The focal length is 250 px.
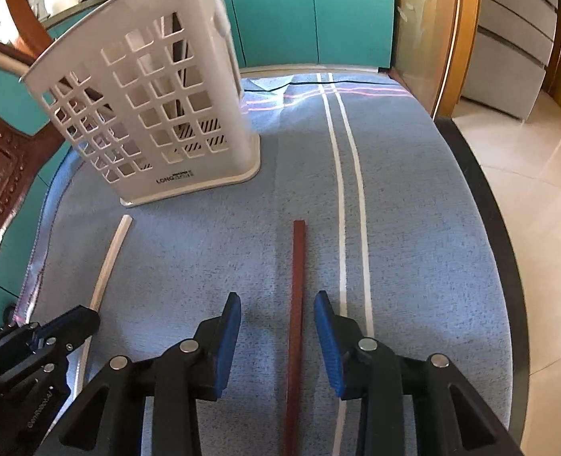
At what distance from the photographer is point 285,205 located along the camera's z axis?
0.514ft

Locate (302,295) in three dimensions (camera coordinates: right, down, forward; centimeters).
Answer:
(1.1, 3.5, 12.3)

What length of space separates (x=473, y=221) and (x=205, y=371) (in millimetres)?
164

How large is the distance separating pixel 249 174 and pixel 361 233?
0.291ft

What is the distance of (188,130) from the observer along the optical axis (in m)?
0.14

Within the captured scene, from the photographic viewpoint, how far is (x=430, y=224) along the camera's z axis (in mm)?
129

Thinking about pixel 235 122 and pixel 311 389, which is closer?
pixel 311 389

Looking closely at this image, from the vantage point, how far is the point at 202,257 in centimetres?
14.6

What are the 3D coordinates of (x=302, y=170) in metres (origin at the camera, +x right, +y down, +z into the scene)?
(0.015, -0.041, 0.170)

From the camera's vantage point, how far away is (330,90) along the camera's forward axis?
216mm

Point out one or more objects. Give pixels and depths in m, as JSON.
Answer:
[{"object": "brown chopstick", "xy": [297, 297], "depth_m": 0.123}]

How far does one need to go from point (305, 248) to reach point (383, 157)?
0.297ft

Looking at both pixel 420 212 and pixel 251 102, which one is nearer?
pixel 420 212

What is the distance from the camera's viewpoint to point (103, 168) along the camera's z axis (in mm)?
148

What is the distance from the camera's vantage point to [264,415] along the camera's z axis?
9.2 cm

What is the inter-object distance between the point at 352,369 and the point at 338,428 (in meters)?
0.05

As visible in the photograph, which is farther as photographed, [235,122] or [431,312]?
[235,122]

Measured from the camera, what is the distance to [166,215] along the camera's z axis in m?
0.17
